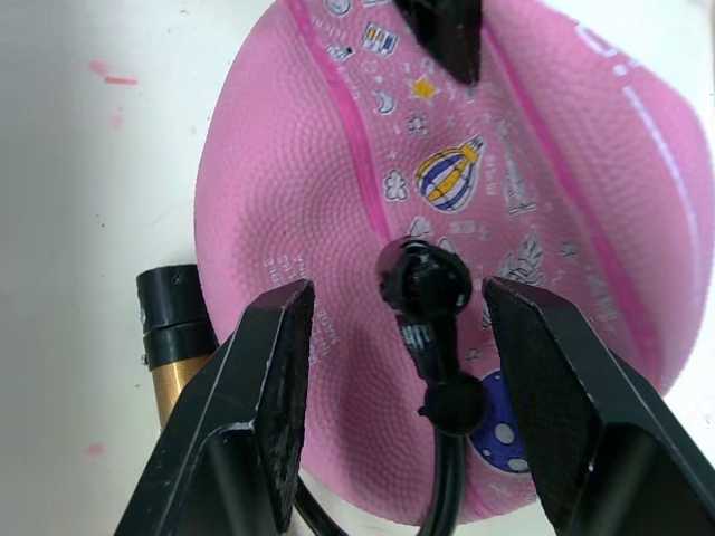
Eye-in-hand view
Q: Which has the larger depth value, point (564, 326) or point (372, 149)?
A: Point (372, 149) lies farther out.
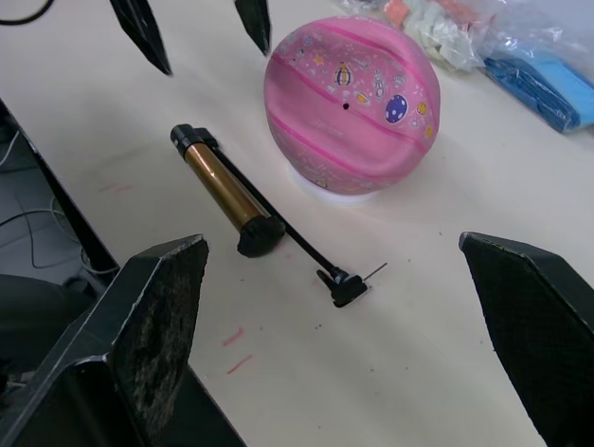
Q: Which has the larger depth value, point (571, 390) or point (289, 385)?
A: Point (289, 385) lies farther out.
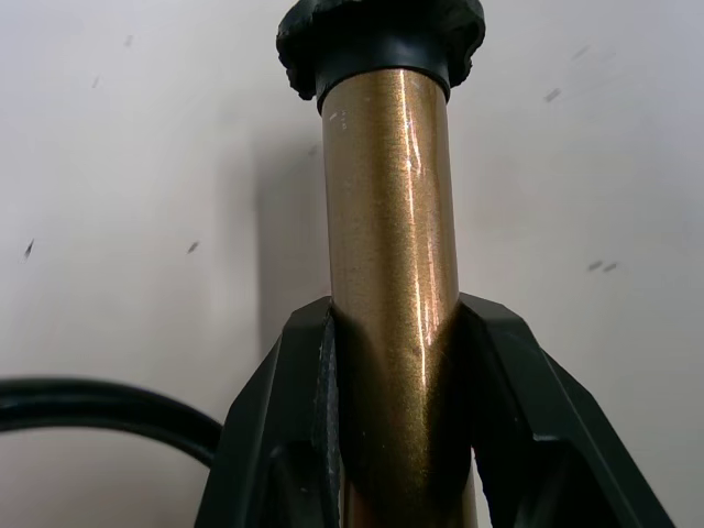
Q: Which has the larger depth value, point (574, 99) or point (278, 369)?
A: Point (574, 99) lies farther out.
